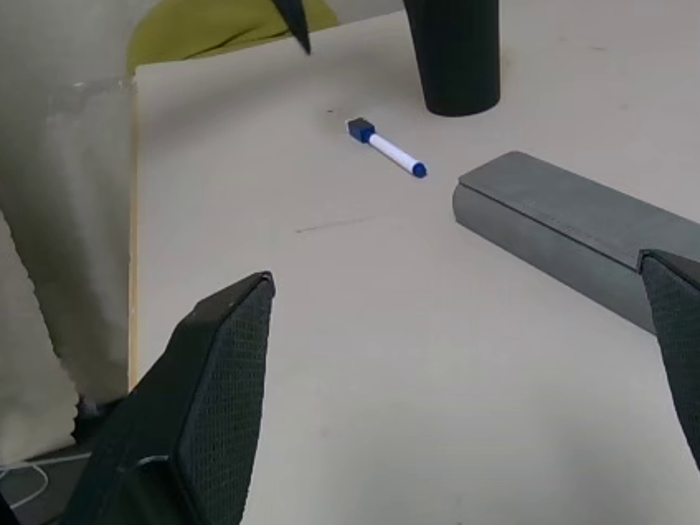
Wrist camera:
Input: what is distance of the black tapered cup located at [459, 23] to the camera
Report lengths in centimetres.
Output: Around 46 centimetres.
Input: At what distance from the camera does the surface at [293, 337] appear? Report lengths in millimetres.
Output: The depth is 324 millimetres.
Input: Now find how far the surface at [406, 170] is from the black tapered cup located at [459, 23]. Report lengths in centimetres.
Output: About 12 centimetres, straight-line.
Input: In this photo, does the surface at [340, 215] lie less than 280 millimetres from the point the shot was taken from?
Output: No.
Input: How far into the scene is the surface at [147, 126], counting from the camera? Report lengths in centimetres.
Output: Roughly 61 centimetres.
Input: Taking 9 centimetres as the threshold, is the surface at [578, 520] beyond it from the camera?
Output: Yes.
